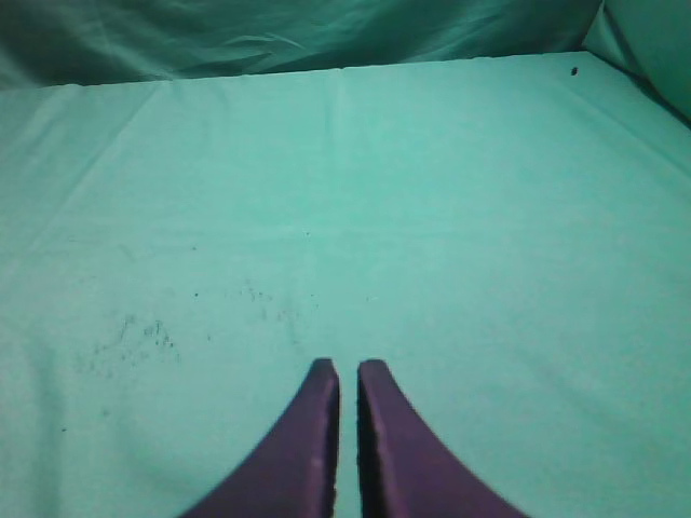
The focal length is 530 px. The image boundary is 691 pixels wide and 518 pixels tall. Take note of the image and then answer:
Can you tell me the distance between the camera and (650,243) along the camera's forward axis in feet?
1.180

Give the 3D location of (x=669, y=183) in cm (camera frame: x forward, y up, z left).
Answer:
(41.2, 4.3, -24.8)

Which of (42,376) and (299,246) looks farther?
(299,246)

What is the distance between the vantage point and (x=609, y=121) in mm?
499

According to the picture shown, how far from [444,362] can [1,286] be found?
0.319m

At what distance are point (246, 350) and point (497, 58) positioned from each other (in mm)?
500

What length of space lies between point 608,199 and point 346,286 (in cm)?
21.3

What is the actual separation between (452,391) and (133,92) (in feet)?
1.890

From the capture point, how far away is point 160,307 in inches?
13.94

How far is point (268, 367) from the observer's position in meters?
0.305

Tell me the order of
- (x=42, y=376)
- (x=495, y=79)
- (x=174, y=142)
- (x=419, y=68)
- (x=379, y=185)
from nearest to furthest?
(x=42, y=376) < (x=379, y=185) < (x=174, y=142) < (x=495, y=79) < (x=419, y=68)

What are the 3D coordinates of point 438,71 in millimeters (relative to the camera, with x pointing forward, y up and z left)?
(634, 201, -108)

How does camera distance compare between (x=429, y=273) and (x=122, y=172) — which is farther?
(x=122, y=172)

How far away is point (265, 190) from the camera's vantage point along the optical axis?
460 mm

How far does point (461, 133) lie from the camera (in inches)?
19.98

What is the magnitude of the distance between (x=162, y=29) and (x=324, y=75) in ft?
0.738

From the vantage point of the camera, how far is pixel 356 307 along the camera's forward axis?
0.337 meters

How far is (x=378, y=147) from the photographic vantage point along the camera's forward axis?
1.646ft

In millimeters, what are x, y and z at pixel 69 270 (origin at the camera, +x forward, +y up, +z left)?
(394, -22, 205)

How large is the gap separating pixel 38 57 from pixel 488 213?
25.88 inches

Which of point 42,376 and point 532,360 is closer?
point 532,360

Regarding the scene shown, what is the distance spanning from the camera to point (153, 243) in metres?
0.412

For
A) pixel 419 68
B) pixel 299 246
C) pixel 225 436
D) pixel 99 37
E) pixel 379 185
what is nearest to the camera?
pixel 225 436
